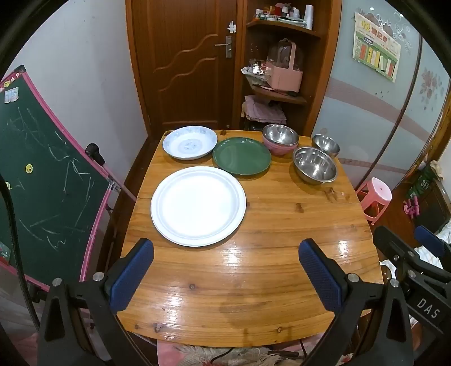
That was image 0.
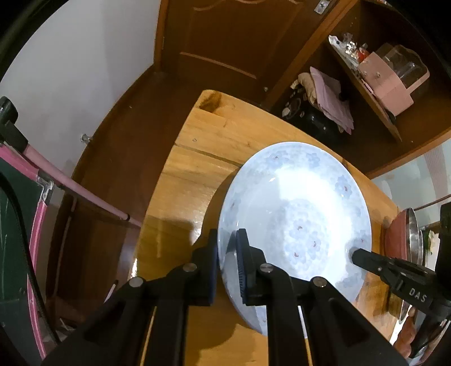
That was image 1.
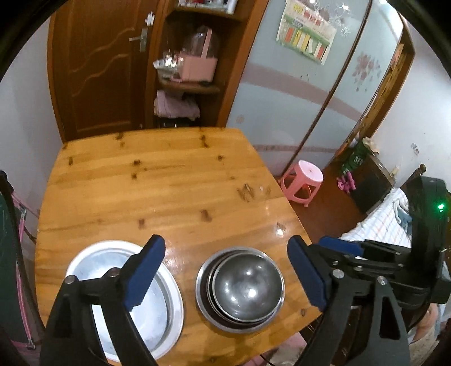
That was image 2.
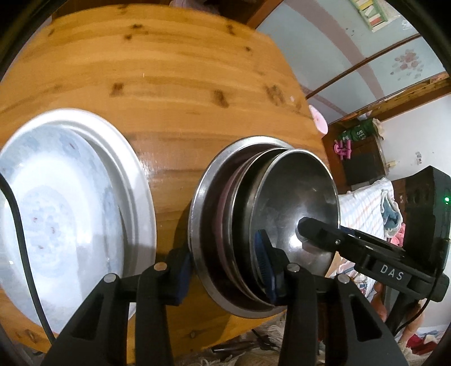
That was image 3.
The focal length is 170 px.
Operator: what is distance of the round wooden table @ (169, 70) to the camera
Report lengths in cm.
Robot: It's roughly 18.9 centimeters from the lens.
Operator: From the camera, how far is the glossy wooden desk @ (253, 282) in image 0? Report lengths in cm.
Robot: It's about 31.2 centimeters away.
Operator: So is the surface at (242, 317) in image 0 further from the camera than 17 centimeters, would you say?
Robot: Yes.
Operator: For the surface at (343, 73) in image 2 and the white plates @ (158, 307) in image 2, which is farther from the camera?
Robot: I'd go with the surface at (343, 73) in image 2.
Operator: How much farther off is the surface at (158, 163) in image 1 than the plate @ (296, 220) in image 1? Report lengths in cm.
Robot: The surface at (158, 163) in image 1 sits 66.4 centimeters further back.
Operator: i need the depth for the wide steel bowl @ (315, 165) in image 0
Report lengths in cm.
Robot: It's about 50.1 centimeters away.
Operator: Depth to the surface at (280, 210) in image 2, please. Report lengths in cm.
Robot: Its depth is about 43.7 centimeters.
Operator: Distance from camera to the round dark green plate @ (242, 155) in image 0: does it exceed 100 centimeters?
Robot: No.
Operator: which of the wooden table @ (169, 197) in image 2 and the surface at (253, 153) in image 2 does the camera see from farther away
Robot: It would be the surface at (253, 153) in image 2.
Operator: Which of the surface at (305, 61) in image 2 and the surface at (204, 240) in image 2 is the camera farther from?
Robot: Looks like the surface at (305, 61) in image 2.
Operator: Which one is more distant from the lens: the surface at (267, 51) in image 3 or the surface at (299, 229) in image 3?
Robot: The surface at (267, 51) in image 3, I'd say.
